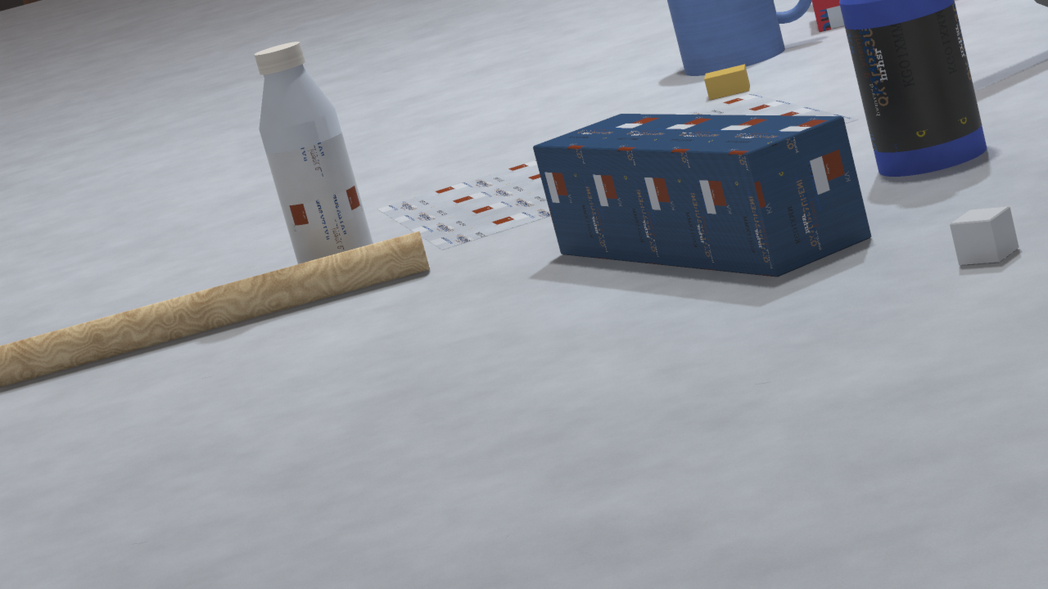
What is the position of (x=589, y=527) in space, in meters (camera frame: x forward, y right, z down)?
(1.023, 0.026, 0.095)

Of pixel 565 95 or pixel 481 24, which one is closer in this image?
pixel 565 95

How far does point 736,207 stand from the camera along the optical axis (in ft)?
4.419

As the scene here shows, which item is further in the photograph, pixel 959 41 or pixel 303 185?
pixel 303 185

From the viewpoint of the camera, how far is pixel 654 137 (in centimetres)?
143.5

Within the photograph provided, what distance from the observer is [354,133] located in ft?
7.261

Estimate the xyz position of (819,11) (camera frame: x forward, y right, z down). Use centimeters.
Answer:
(208.4, 24.4, -23.4)

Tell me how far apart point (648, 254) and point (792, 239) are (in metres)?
0.123

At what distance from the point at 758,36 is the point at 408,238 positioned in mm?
545

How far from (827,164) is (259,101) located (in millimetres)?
1330

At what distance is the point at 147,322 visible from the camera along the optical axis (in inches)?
61.49

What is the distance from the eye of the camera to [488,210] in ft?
5.636

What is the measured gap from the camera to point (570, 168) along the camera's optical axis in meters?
1.481

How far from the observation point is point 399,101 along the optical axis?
7.669 ft

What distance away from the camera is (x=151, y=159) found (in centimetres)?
238.7

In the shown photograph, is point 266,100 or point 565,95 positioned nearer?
point 266,100

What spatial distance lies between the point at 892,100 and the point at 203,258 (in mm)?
573
